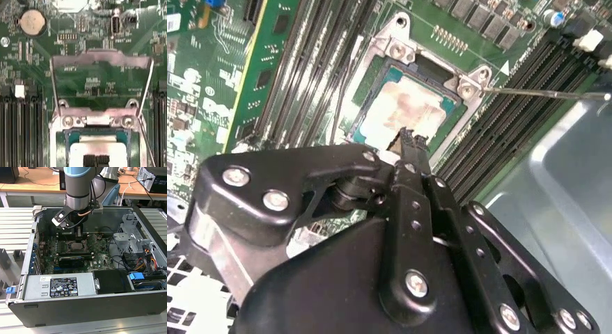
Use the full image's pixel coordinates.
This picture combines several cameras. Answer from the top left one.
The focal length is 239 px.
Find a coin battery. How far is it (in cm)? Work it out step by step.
Location: (32, 21)
Edges: (20, 14), (44, 30)
Size in the image = √((44 - 20)² + (30 - 14)²) = 29 px
True size ≈ 2.3 cm
Distance = focal length × true size / size in the image = 239 × 2.3 / 29 = 19.0 cm
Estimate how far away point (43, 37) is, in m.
0.193
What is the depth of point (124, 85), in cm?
18.9
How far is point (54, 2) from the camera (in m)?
0.194
